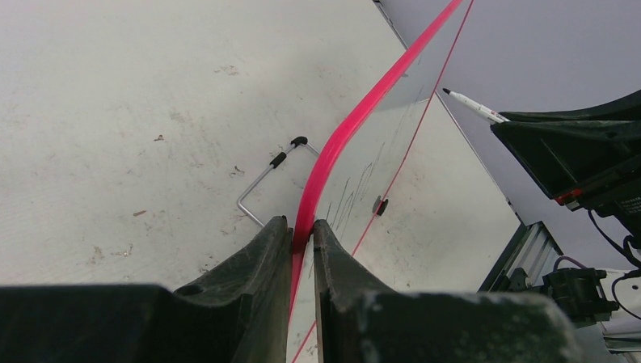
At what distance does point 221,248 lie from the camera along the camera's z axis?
375mm

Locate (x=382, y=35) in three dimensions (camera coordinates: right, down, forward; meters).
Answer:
(0.141, -0.330, 0.797)

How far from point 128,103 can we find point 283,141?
7.74 inches

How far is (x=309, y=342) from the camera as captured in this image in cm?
38.9

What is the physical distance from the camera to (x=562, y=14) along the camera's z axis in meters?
0.693

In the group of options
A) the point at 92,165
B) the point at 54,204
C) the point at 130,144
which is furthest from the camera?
the point at 130,144

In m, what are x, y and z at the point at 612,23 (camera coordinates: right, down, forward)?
(0.538, -0.291, 0.654)

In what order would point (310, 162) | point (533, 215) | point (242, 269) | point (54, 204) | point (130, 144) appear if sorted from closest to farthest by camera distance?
point (242, 269), point (54, 204), point (130, 144), point (310, 162), point (533, 215)

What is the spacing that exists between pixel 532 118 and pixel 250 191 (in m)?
0.304

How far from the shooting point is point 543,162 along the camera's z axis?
30.9 centimetres

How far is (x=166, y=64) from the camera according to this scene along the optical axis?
43.4 cm

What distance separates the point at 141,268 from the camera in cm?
32.2

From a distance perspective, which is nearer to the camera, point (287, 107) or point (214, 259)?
point (214, 259)

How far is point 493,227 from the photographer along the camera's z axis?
727 millimetres

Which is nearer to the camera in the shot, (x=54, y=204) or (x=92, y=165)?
(x=54, y=204)

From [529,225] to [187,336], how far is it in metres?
0.952

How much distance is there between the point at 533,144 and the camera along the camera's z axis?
1.004 feet

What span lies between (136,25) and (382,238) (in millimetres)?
439

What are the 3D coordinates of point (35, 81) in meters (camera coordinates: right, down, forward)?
(-0.282, -0.099, 0.337)

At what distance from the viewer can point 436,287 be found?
549mm

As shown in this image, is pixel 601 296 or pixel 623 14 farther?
pixel 623 14

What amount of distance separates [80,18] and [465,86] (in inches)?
30.60

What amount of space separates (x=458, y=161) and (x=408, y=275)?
13.30 inches
